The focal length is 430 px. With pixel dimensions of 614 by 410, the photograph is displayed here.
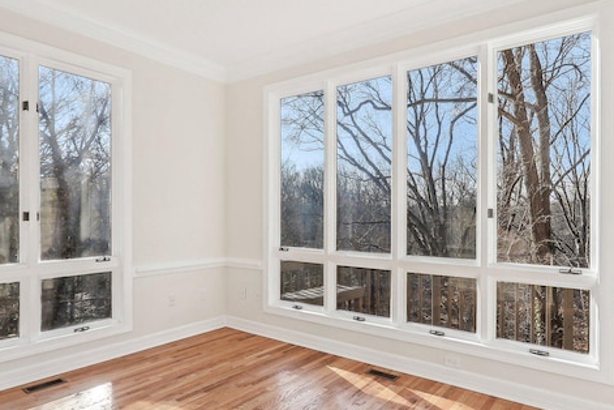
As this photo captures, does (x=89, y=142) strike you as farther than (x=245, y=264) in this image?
No

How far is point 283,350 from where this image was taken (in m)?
4.00

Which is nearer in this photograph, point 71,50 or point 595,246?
point 595,246

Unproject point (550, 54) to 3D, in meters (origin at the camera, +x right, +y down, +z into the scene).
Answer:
(1.70, -1.05, 2.97)

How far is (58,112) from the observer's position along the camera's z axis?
3.60m

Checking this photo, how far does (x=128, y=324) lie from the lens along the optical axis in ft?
13.0

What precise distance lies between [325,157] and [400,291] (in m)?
1.46

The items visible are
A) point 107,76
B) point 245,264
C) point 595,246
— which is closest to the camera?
point 595,246

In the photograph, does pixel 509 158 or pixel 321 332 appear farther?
pixel 321 332

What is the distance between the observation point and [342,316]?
3978 millimetres

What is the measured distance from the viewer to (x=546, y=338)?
2903 millimetres

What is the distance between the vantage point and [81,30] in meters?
3.69

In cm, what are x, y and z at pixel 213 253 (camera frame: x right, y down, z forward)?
(-104, 55, 476)

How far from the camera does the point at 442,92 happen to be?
3468 mm

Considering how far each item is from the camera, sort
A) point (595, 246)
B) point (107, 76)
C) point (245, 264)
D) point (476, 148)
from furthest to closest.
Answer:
point (245, 264)
point (107, 76)
point (476, 148)
point (595, 246)

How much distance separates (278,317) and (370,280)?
1.14m

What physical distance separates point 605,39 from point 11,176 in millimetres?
4221

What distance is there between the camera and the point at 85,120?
380 cm

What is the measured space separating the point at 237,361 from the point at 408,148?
7.74 ft

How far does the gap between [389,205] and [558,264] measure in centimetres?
139

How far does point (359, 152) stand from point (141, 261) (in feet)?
7.55

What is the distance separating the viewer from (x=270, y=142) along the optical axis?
178 inches

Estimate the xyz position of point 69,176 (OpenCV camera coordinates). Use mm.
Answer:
(-1990, -230, 3674)
